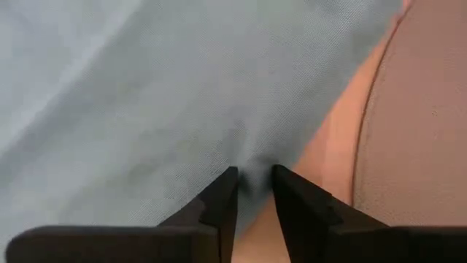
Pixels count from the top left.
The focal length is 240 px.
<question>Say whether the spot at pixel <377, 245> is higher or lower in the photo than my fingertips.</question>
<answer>lower</answer>
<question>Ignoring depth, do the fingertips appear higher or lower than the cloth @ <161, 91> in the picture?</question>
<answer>lower</answer>
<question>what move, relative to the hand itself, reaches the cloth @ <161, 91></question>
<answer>5 cm left; 4 cm up; 2 cm forward</answer>
